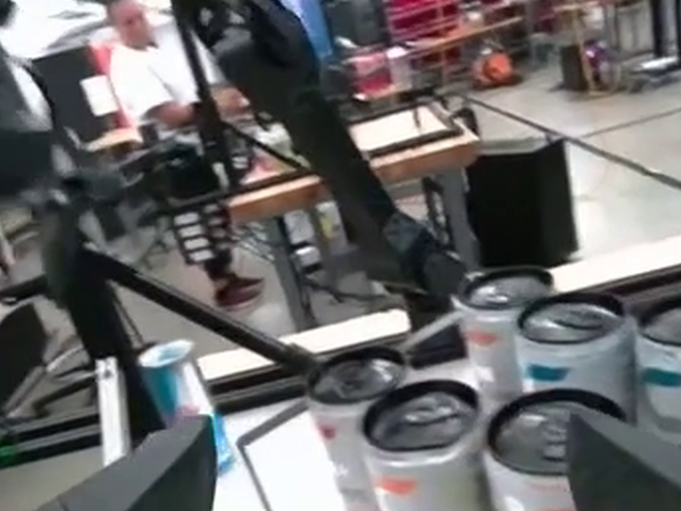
1. How much should the end effector move right or left, up or down, and forward or back to get to the cans near (531, 464)? Give it in cm.
right 6.1, then down 6.8, then forward 10.4
